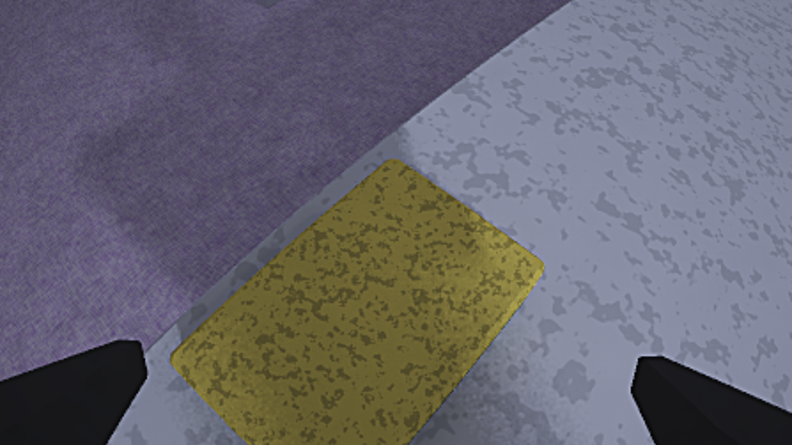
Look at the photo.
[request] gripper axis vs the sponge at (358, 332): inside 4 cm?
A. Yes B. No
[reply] A. Yes
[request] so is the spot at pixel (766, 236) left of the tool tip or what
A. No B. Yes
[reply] A. No
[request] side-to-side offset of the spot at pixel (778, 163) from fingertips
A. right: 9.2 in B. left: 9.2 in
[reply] A. right: 9.2 in
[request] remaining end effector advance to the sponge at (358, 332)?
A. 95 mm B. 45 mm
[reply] B. 45 mm
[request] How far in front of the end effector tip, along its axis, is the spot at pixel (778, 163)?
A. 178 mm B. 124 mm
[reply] A. 178 mm
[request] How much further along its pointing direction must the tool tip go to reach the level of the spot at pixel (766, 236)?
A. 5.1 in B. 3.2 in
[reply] A. 5.1 in
